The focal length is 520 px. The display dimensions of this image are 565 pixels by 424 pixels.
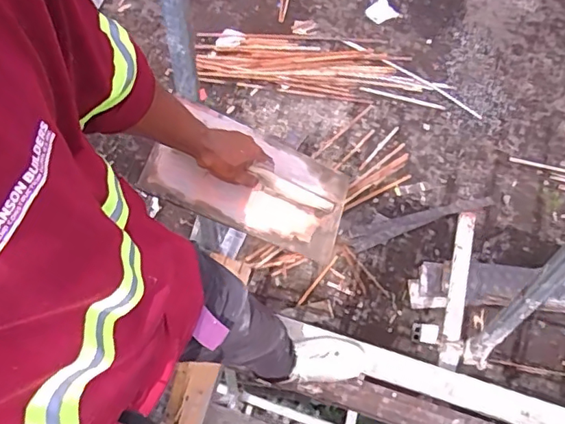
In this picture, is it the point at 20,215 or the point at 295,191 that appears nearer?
the point at 20,215

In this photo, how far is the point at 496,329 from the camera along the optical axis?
129.5cm

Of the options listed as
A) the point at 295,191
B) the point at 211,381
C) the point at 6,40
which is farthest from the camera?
the point at 211,381

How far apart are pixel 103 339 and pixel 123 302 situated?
34 mm

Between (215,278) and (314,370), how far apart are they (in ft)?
2.189

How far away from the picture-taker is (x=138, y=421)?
1.739 ft

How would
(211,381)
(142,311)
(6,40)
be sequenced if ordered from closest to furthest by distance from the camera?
(6,40)
(142,311)
(211,381)

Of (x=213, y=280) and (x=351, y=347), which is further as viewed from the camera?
(x=351, y=347)

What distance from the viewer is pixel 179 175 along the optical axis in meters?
0.801

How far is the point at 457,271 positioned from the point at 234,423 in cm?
75.2

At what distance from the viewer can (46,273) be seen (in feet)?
1.000

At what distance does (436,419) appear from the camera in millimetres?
1337

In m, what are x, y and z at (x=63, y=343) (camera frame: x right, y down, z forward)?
(-0.154, 0.093, 0.362)

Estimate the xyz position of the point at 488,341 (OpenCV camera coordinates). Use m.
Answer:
(0.513, 0.323, 1.338)

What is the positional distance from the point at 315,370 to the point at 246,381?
59.24 inches

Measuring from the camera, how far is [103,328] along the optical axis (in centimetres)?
41.7

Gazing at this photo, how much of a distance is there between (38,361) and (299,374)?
3.352 ft

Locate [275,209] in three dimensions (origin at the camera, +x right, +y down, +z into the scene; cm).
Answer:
(-1.2, -0.4, 86.3)

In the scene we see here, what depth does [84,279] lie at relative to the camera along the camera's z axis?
13.73 inches

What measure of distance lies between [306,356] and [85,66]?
105.7 centimetres

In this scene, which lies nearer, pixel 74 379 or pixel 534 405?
pixel 74 379

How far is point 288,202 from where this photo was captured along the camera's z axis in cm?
85.4

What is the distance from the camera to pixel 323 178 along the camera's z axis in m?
0.916
